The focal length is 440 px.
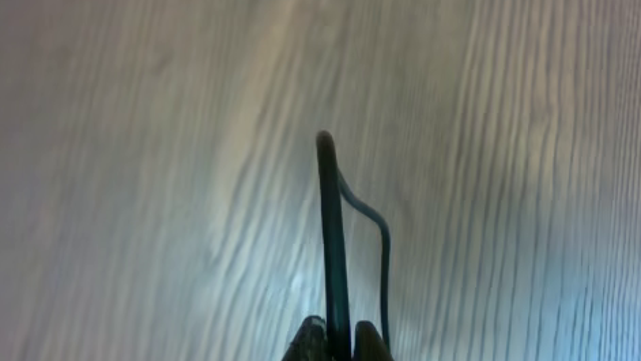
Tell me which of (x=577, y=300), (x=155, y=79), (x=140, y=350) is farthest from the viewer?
(x=155, y=79)

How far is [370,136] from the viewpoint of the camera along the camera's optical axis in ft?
1.067

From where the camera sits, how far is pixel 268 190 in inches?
12.88

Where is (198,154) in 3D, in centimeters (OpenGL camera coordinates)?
(-9.0, 1.9, -33.5)

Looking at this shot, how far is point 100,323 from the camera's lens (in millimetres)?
327

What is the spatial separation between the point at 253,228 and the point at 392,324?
12.1 cm

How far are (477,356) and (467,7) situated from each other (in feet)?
0.843

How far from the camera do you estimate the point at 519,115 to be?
12.50 inches

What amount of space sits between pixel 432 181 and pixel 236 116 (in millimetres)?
153

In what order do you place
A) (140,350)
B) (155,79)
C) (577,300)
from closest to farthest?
(577,300)
(140,350)
(155,79)

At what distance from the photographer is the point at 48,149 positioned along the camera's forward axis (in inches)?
13.57

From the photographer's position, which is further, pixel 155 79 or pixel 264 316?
pixel 155 79

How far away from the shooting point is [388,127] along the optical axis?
0.325 m

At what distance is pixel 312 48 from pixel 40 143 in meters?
0.218

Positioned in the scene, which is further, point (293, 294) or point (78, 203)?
point (78, 203)

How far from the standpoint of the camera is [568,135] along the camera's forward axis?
313mm

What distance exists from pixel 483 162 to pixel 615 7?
16.0 centimetres

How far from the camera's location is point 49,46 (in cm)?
35.4

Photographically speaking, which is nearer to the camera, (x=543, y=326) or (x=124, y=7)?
(x=543, y=326)

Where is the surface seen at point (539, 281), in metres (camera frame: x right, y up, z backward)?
(0.156, -0.072, -0.304)

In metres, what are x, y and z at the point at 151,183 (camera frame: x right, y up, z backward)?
(-0.124, -0.002, -0.335)

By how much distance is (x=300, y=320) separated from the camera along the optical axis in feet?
1.034

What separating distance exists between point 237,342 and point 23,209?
18.8 centimetres
